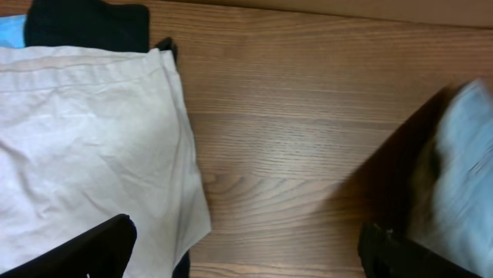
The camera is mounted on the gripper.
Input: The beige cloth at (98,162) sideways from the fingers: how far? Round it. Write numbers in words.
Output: Left eight inches.
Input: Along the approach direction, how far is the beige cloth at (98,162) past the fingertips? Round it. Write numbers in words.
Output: Eight inches.
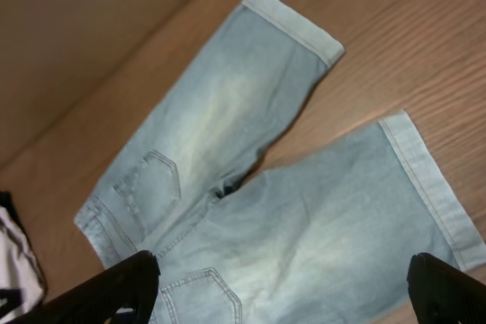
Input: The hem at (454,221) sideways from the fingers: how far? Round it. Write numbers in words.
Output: Right eight inches.
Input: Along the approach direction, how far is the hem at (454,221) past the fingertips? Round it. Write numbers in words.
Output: Eight inches.
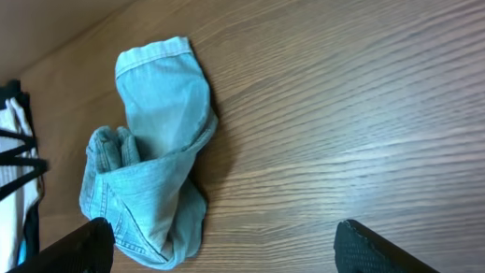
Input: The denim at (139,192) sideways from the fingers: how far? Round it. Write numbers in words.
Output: Left four inches.
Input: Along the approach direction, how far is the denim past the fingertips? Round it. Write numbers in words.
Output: Eight inches.
